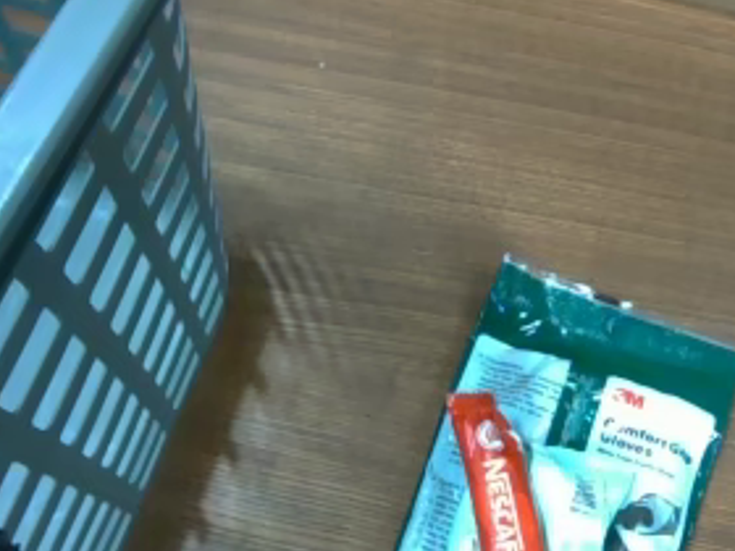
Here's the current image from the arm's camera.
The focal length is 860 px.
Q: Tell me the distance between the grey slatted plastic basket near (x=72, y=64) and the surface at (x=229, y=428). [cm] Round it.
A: Best guess: 28 cm.
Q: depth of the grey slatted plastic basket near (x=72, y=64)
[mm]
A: Roughly 191 mm.
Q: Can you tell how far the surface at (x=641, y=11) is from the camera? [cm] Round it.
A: 52 cm or so.
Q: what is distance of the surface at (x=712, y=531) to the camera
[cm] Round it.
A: The camera is 40 cm from the surface at (x=712, y=531).
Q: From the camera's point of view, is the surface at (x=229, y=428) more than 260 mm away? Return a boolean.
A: True
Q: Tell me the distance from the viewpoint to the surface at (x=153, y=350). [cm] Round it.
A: About 34 cm.
